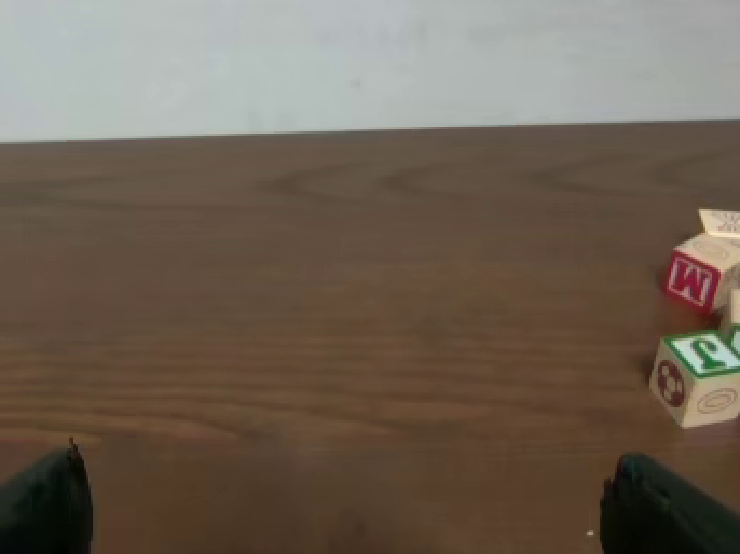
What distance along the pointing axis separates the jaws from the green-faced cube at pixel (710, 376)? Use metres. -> approximately 0.175 m
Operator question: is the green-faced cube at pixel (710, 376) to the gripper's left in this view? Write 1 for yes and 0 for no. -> 0
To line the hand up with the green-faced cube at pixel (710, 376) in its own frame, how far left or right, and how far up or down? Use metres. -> 0.158 m to the right, 0.114 m down
